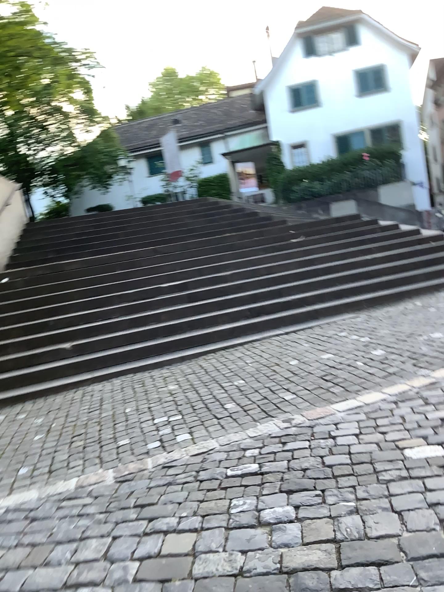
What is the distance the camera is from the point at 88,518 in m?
2.65

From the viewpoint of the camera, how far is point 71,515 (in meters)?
2.71

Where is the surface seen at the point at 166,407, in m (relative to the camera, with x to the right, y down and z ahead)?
(-0.46, 1.00, 4.18)

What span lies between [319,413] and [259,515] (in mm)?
1250

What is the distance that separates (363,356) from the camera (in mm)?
4547

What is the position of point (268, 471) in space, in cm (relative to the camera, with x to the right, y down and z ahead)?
(26, 101, 275)

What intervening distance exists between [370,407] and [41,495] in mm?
2204

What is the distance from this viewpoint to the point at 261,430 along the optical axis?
3357mm

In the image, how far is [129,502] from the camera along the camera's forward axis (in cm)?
272

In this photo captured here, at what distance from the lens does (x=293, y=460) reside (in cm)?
282

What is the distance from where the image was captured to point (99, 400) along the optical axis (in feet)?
15.4

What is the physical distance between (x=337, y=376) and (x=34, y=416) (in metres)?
2.79

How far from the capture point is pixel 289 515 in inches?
89.4

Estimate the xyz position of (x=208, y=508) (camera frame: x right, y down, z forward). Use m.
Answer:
(-0.06, 1.10, 2.48)

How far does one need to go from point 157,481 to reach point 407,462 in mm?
1404

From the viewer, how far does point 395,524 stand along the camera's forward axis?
2045 millimetres
